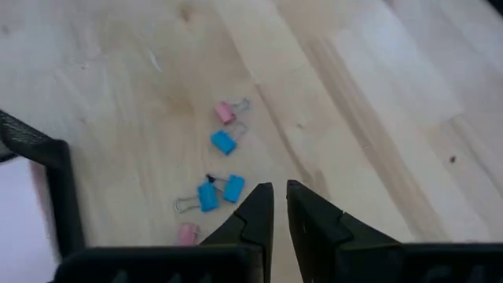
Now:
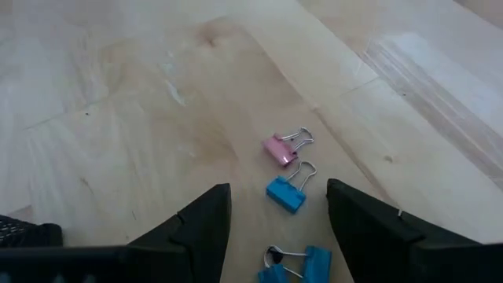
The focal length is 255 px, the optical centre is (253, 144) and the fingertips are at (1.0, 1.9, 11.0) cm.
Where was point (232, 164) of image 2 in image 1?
[190, 118]
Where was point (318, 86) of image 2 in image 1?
[263, 67]
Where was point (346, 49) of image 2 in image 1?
[292, 38]
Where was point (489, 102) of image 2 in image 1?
[381, 95]
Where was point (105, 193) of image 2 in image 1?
[99, 130]
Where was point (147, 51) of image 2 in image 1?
[134, 19]
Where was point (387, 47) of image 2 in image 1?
[323, 41]
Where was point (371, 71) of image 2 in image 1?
[305, 59]
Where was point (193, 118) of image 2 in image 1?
[165, 81]
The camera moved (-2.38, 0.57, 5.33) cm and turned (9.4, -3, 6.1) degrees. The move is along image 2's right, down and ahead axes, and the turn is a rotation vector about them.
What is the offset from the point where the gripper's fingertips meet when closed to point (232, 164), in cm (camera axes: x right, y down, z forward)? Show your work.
Match in image 1: (190, 118)
Lens distortion: small
With the camera's turn undone = (190, 118) rotated by (-9.4, 3, -6.1) degrees = (204, 166)
Disparity in x = 204 - 232 = -28 px
Pixels from centre = 204 - 253 = -49 px
Depth = (focal length * move right - pixels from centre * move ahead) / disparity = (255 * (-2.38) - (-49) * 5.33) / (-28) = (-606.9 - (-261.17)) / (-28) = -345.73 / (-28) = 12.3 cm
Right of the camera = (x - centre x) * depth / focal length = (232 - 253) * 12.3 / 255 = -1.0 cm
Down from the camera = (y - centre y) * depth / focal length = (164 - 144) * 12.3 / 255 = 1.0 cm
Offset = (right, down, depth) - fingertips = (-1.0, 1.0, 12.3) - (1.0, 1.9, 11.0) = (-2.0, -0.9, 1.3) cm
If I closed now, would that point be between the fingertips? no
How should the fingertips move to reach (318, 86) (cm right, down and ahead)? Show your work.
Match in image 1: (263, 67)
Lens distortion: small
With the camera's turn undone = (263, 67) rotated by (-9.4, 3, -6.1) degrees = (270, 109)
Disparity in x = 270 - 318 = -48 px
Pixels from centre = 270 - 253 = 17 px
Depth = (focal length * move right - pixels from centre * move ahead) / disparity = (255 * (-2.38) - 17 * 5.33) / (-48) = (-606.9 - 90.61) / (-48) = -697.51 / (-48) = 14.5 cm
Right of the camera = (x - centre x) * depth / focal length = (318 - 253) * 14.5 / 255 = 3.7 cm
Down from the camera = (y - centre y) * depth / focal length = (86 - 144) * 14.5 / 255 = -3.3 cm
Offset = (right, down, depth) - fingertips = (3.7, -3.3, 14.5) - (1.0, 1.9, 11.0) = (2.7, -5.2, 3.5) cm
If I closed now, would that point be between the fingertips? no
